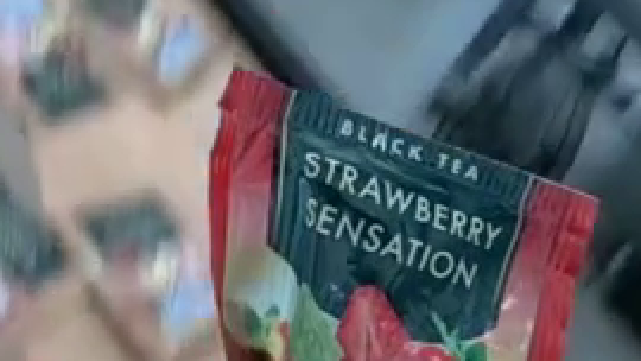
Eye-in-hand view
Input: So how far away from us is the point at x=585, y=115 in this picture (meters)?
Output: 1.894 m
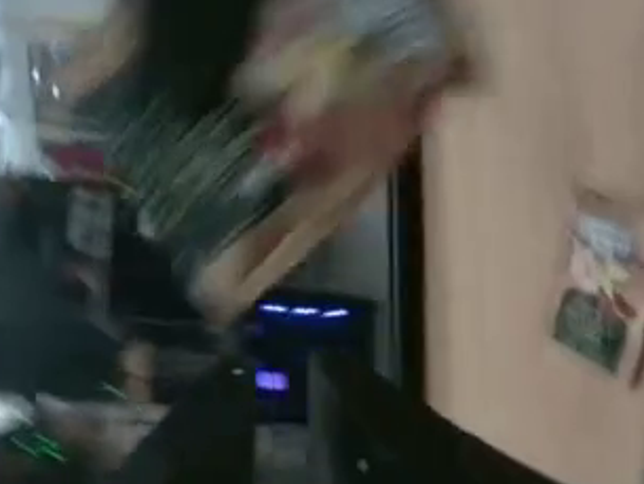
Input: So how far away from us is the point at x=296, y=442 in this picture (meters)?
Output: 2.642 m
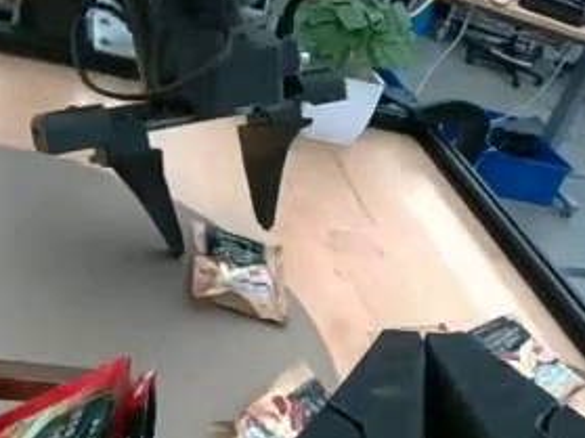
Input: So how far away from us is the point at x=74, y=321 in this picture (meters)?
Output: 0.349 m
